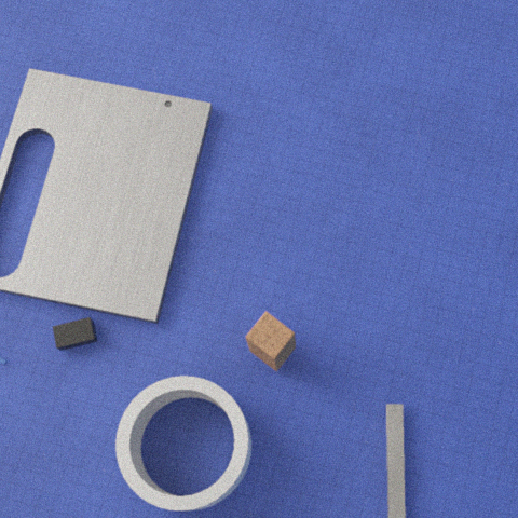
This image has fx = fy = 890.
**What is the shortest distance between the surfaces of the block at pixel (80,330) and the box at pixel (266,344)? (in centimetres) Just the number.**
12.2

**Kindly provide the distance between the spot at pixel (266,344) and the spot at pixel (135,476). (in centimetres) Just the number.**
13.2

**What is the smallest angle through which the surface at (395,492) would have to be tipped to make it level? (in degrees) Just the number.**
0

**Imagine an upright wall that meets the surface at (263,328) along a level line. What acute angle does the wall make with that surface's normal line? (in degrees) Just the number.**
0

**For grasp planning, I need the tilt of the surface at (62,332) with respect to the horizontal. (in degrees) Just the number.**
0

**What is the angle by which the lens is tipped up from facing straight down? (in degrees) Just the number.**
16

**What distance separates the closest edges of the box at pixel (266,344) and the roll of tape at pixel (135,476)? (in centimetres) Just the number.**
3.9

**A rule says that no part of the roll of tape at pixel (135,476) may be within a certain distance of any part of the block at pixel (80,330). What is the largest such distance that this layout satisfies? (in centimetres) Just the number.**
6.4

